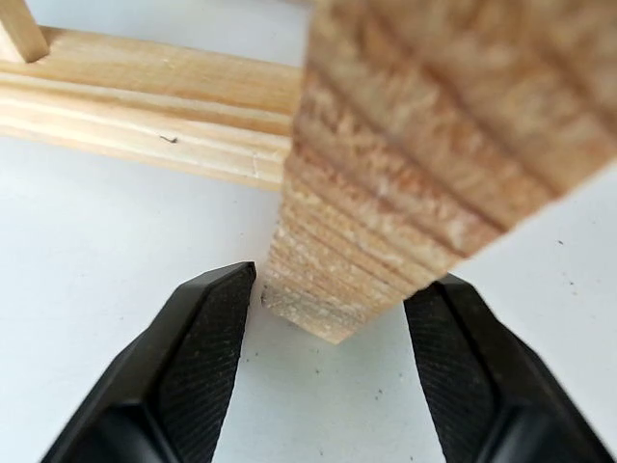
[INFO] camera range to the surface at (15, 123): 10.6cm
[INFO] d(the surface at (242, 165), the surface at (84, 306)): 6.5cm
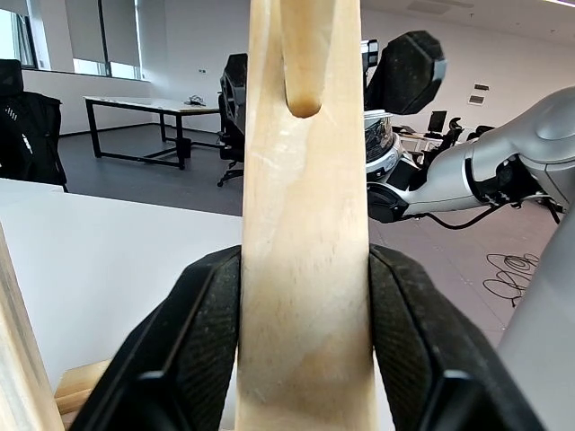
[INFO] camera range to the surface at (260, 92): 8.9cm
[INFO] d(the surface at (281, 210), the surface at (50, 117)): 135.5cm
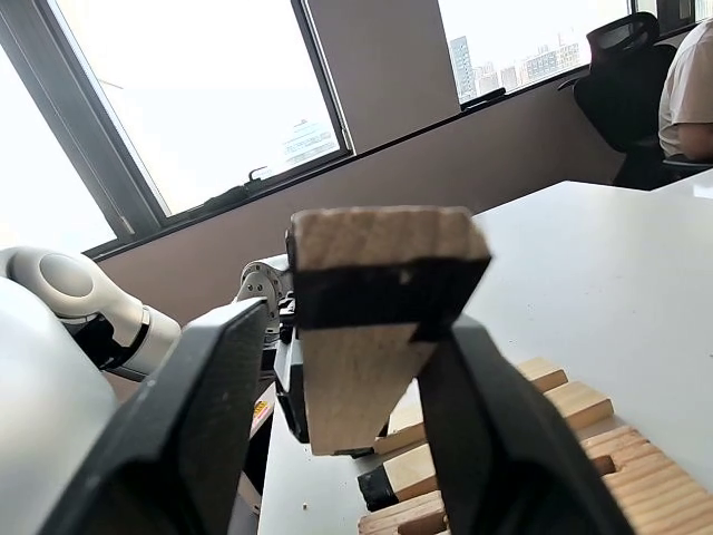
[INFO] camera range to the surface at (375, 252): 5.9cm
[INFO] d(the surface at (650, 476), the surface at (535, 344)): 19.4cm
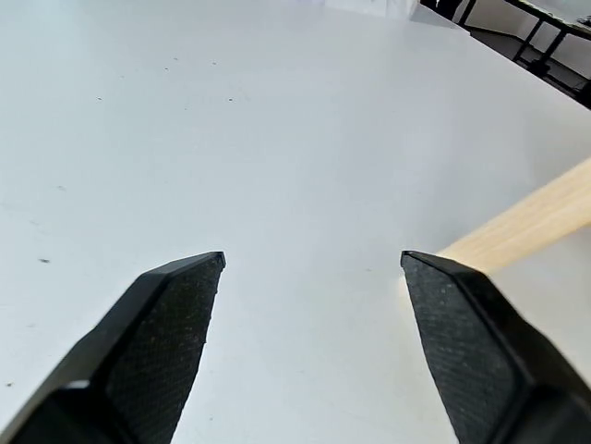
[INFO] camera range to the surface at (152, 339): 6.1cm
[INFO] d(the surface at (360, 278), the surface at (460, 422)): 10.5cm
